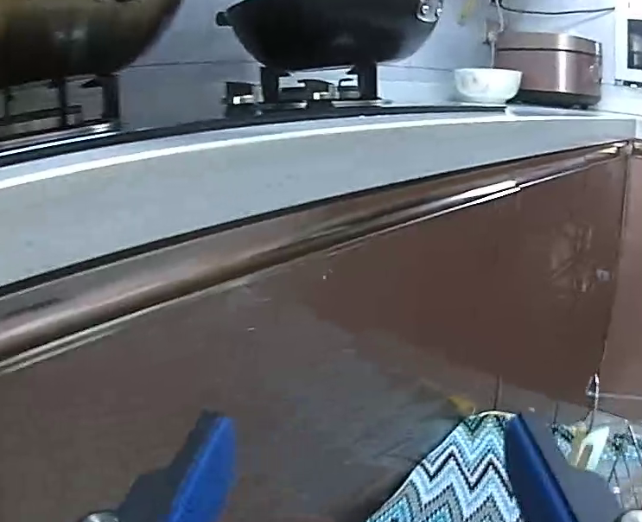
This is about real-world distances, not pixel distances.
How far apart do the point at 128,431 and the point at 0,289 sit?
111 mm

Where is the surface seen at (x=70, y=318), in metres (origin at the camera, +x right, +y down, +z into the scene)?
(-0.123, 0.027, 0.238)

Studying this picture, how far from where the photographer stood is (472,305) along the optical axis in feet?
1.783

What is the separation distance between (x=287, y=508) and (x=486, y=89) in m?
1.148

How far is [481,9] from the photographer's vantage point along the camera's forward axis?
1472mm

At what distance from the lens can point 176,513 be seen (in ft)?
0.283

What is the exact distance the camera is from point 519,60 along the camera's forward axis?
135.2 centimetres

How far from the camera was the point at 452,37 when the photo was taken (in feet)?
4.608

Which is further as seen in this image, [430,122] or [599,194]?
[599,194]

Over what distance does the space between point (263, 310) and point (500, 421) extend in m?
0.367

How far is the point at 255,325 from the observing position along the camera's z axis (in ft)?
1.076

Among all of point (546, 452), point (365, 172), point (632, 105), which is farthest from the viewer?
point (632, 105)

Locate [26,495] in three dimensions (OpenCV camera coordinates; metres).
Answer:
(-0.160, 0.121, 0.231)

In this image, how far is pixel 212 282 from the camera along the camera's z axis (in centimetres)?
29.8

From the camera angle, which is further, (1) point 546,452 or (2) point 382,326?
(2) point 382,326

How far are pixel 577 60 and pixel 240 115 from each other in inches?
47.49

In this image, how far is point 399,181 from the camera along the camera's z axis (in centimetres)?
39.5

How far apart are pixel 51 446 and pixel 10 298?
0.271 feet

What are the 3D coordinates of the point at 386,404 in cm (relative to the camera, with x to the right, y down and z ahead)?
(5.7, 12.7, 45.8)

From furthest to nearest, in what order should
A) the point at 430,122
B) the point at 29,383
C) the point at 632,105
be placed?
the point at 632,105 > the point at 430,122 > the point at 29,383

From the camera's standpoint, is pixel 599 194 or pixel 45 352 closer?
pixel 45 352

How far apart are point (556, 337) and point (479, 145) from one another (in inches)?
18.20

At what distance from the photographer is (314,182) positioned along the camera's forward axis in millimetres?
333
